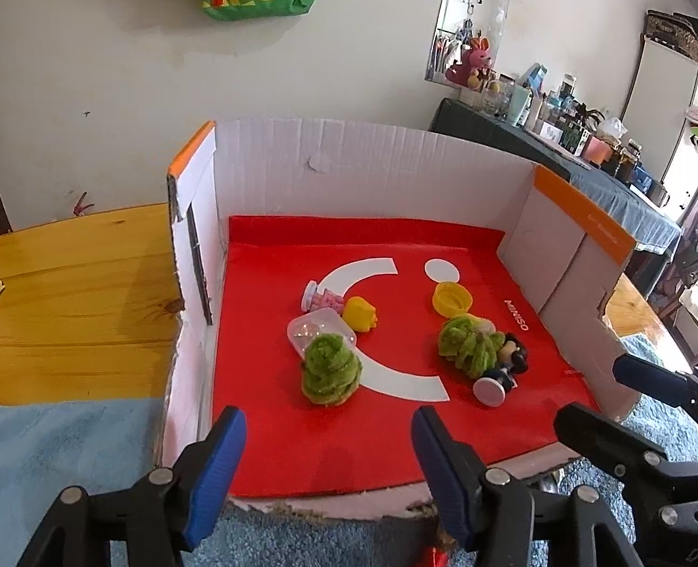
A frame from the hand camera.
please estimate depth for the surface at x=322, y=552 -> 11.3 centimetres.
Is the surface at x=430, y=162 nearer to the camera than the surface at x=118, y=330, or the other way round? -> The surface at x=118, y=330.
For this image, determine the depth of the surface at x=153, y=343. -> 19.0 centimetres.
